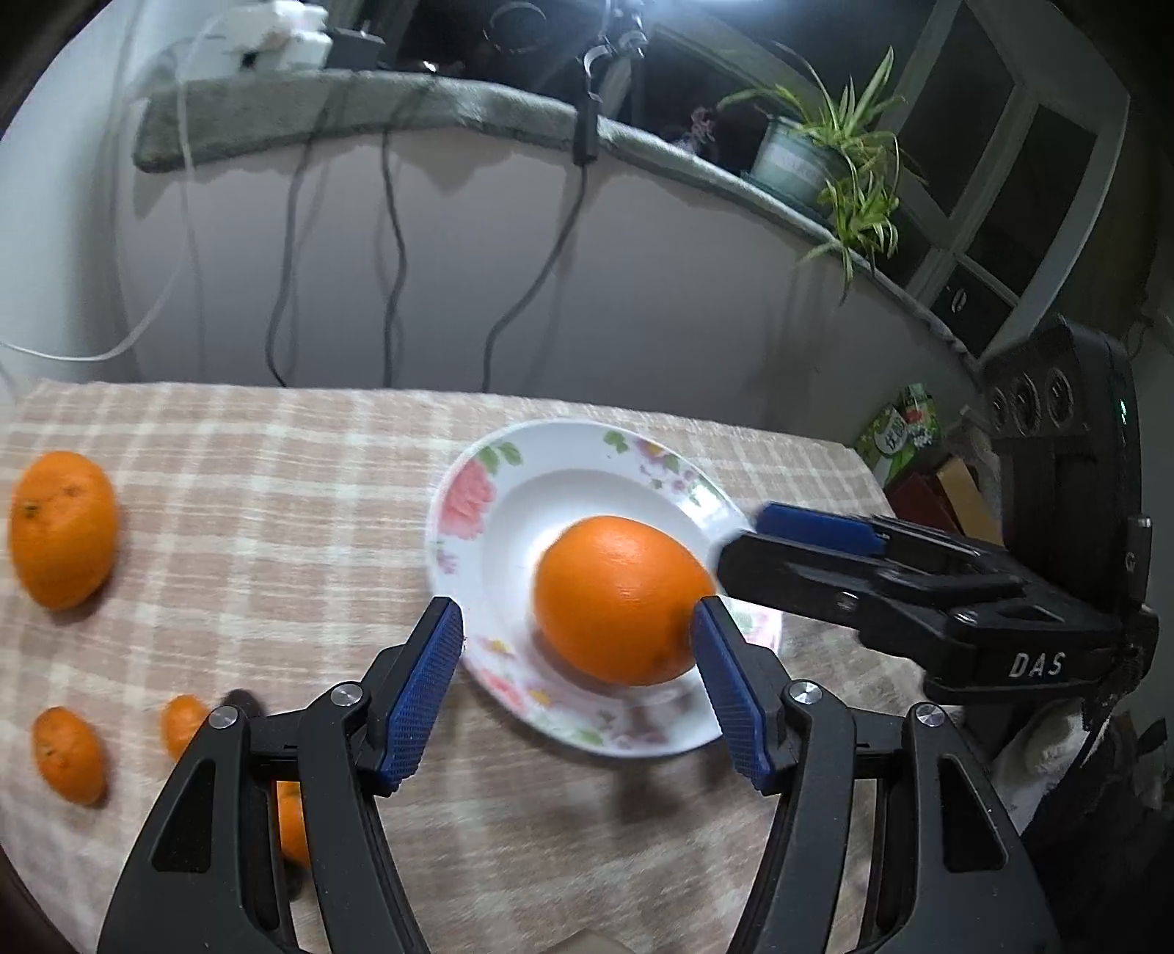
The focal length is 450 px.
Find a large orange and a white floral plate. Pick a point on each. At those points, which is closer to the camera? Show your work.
Large orange: pixel (617, 588), depth ≈ 15.0 cm
White floral plate: pixel (527, 481), depth ≈ 23.1 cm
Comparison: 15.0 < 23.1
Closer: large orange
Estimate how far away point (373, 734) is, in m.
0.068
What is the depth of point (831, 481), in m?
0.398
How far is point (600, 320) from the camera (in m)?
0.474
